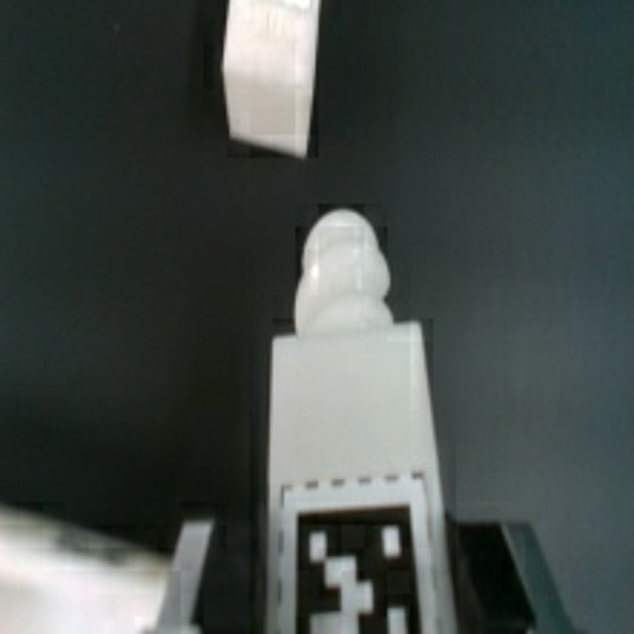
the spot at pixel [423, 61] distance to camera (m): 0.193
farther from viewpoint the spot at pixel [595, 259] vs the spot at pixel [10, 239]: spot at pixel [595, 259]
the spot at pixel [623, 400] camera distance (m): 0.185
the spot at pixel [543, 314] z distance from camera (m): 0.185
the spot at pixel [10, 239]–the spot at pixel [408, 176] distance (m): 0.151
